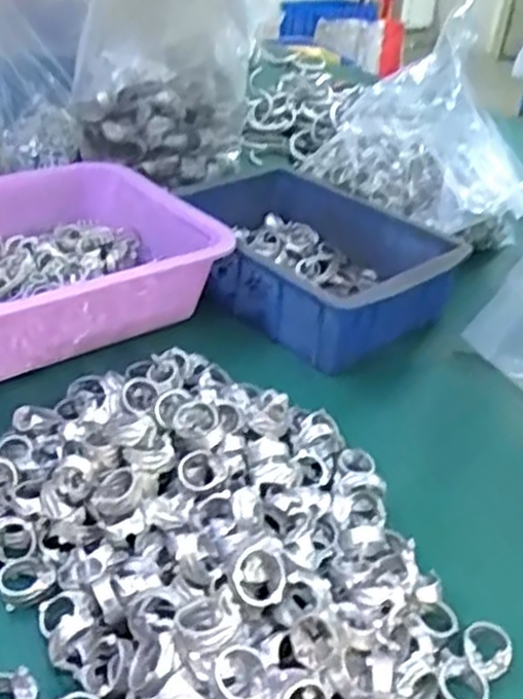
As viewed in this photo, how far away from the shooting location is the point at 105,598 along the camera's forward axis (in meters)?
0.372

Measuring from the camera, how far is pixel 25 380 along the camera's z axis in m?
0.563

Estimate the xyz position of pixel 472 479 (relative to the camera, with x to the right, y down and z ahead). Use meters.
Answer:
(0.147, 0.091, 0.542)

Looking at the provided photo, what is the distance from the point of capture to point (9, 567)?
1.337ft

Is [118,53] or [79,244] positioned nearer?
[79,244]

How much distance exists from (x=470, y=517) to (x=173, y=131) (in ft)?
1.555

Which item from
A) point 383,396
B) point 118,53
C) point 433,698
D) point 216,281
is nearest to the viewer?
point 433,698

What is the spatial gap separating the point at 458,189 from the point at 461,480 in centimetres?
32.5

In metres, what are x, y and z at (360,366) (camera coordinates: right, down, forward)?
(0.079, 0.013, 0.611)

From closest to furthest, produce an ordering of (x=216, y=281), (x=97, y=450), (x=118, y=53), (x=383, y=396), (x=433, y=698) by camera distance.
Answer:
(x=433, y=698), (x=97, y=450), (x=383, y=396), (x=216, y=281), (x=118, y=53)

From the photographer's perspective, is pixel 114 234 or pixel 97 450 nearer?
pixel 97 450

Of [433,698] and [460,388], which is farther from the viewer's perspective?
[460,388]

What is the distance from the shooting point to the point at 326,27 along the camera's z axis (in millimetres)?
2415

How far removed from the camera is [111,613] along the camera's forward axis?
369 mm

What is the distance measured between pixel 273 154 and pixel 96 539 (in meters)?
0.716

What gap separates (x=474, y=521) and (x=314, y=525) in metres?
0.131

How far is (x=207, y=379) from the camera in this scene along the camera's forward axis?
56.2 centimetres

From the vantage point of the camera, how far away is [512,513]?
521mm

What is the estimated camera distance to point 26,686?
356 mm

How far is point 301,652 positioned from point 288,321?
12.11 inches

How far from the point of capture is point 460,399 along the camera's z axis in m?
0.616

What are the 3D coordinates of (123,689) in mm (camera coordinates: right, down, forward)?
(-63, 155, 352)

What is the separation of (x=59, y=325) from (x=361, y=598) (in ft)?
1.004
